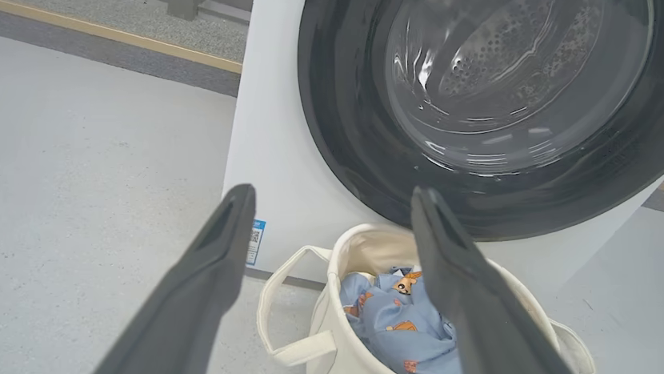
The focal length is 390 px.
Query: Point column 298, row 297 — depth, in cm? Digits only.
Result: 66.0
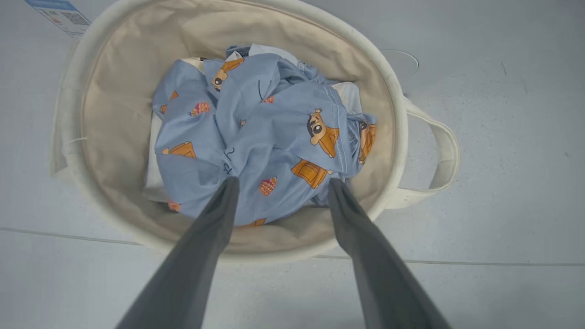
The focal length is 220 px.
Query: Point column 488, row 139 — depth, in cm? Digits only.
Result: 45.4
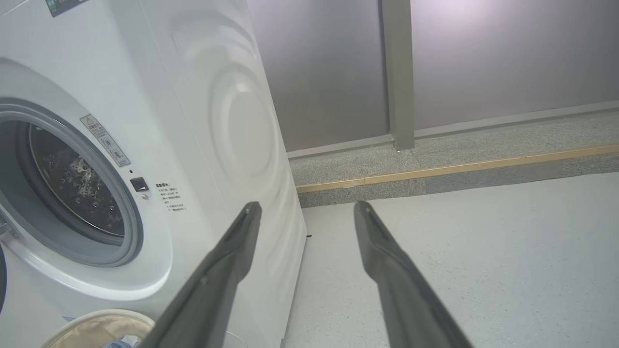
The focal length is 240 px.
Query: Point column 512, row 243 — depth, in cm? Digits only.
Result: 66.3
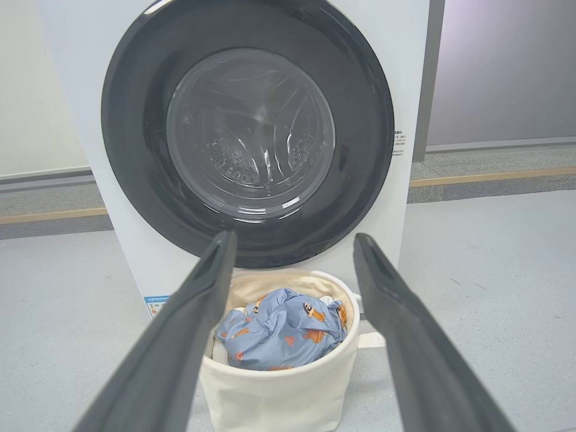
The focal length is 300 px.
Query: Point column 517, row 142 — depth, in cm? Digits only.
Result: 153.7
